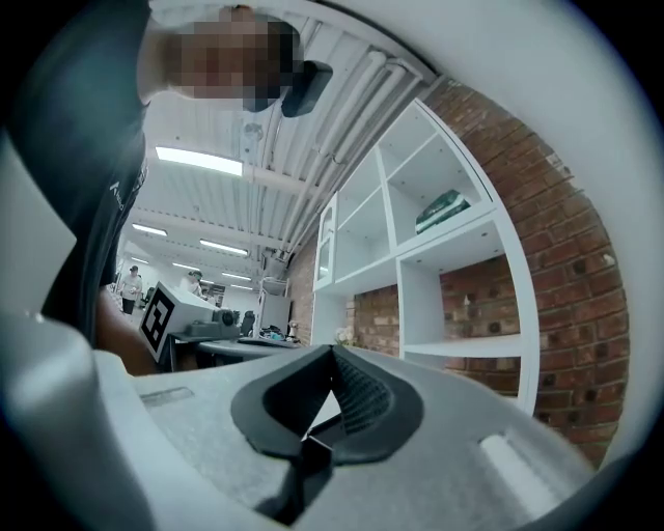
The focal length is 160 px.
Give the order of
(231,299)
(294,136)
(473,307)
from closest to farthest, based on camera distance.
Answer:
(473,307), (294,136), (231,299)

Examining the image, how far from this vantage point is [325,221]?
117.6 centimetres

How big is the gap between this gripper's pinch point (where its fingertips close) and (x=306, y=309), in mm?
2197

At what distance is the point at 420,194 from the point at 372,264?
0.39 metres

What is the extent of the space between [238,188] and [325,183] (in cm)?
152.1

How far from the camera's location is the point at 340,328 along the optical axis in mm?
989

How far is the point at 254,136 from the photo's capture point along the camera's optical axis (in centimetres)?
109.7

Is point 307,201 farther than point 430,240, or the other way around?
point 307,201

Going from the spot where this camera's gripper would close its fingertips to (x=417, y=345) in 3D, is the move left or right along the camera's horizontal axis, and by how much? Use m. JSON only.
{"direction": "right", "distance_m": 0.204}

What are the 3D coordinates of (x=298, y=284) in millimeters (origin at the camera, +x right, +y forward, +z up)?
(-660, 2856, -357)

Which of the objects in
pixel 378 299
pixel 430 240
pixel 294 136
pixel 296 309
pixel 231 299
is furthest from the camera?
pixel 231 299

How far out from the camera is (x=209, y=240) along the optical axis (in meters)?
3.18

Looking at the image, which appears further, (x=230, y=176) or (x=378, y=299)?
(x=230, y=176)

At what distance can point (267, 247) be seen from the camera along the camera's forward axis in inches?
147.37

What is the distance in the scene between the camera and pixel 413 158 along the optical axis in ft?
1.48

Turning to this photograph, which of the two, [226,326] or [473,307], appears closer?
[226,326]

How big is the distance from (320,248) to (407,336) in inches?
33.52

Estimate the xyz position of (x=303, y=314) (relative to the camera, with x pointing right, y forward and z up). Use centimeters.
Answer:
(-45.3, 225.7, -73.3)

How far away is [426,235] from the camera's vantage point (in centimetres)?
36.5

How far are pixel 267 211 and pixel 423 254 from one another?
2845 mm

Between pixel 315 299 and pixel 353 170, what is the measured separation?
1.37 m

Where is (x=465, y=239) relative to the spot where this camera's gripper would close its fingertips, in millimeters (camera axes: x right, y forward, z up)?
(310, 193, 114)

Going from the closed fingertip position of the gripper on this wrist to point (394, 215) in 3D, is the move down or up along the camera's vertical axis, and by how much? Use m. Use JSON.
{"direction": "up", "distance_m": 0.226}

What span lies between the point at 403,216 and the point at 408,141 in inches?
18.48

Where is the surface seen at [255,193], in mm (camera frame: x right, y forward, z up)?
(-1250, 2241, 1153)

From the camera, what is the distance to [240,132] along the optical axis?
4.281 ft

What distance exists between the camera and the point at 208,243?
3158mm
